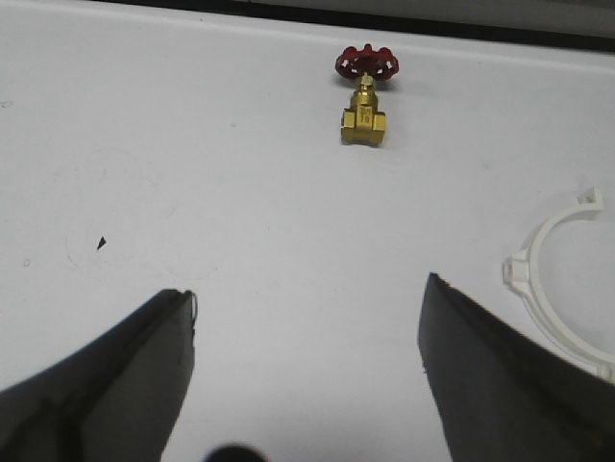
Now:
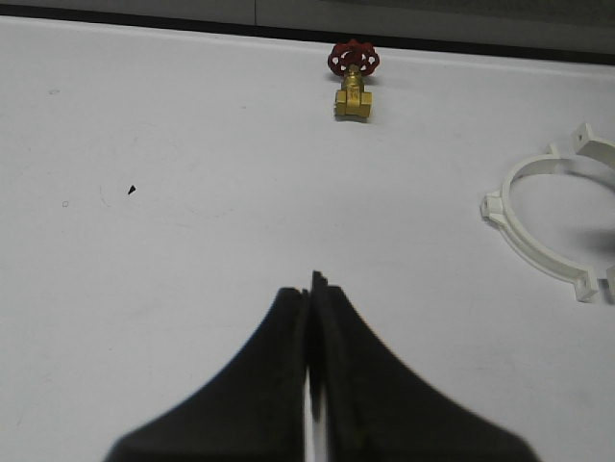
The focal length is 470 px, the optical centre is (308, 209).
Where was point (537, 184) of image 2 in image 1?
[572, 235]
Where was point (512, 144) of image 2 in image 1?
[548, 179]
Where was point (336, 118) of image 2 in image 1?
[343, 142]
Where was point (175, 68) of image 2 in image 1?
[152, 67]
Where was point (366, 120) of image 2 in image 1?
[378, 146]
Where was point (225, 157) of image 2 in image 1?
[210, 196]
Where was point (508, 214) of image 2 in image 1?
[534, 284]
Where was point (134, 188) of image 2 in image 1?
[104, 240]
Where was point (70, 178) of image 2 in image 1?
[31, 227]
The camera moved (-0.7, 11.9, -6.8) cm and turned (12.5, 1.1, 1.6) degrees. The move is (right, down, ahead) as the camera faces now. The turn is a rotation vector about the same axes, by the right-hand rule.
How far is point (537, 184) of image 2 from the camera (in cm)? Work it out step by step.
In image 1: (572, 235)
Lens distortion: small
Without the rotation = (572, 235) rotated by (-12.5, -1.1, -1.6) degrees = (571, 332)
Disparity in y = 332 - 184 = 148 px
Pixels from centre = 332 - 209 = 123 px
Depth = (focal length * move down - pixels from centre * move ahead) / disparity = (470 * 11.9 - 123 * (-6.8)) / 148 = (5593 - (-836.4)) / 148 = 6429.4 / 148 = 43.4 cm
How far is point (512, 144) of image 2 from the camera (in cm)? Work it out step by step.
In image 1: (548, 179)
Lens distortion: small
Without the rotation = (548, 179) rotated by (-12.5, -1.1, -1.6) degrees = (539, 275)
Disparity in y = 275 - 144 = 131 px
Pixels from centre = 275 - 209 = 66 px
Depth = (focal length * move down - pixels from centre * move ahead) / disparity = (470 * 11.9 - 66 * (-6.8)) / 131 = (5593 - (-448.8)) / 131 = 6041.8 / 131 = 46.1 cm
